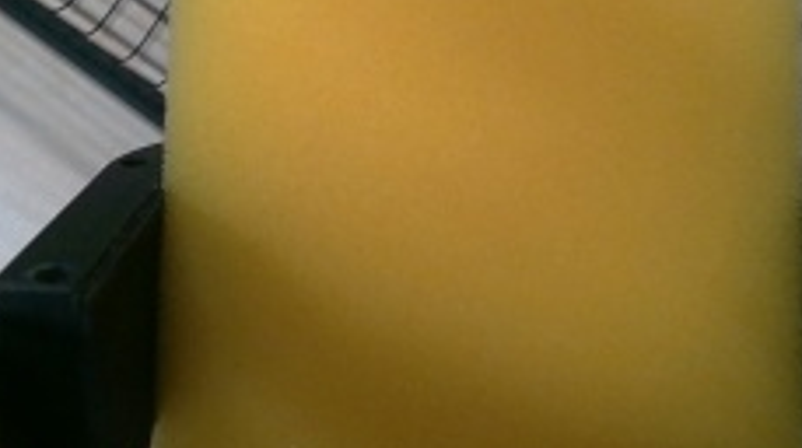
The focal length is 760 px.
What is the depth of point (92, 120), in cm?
22.5
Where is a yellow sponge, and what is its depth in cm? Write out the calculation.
Pixel: (485, 320)
Edge pixels: (169, 154), (800, 154)
Size in the image = 800 - 169 = 631 px
Physical size: about 6.4 cm
Distance from the camera = focal length * physical size / size in the image = 760 * 6.4 / 631 = 7.7 cm
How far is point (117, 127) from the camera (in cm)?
22.5
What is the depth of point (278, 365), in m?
0.076
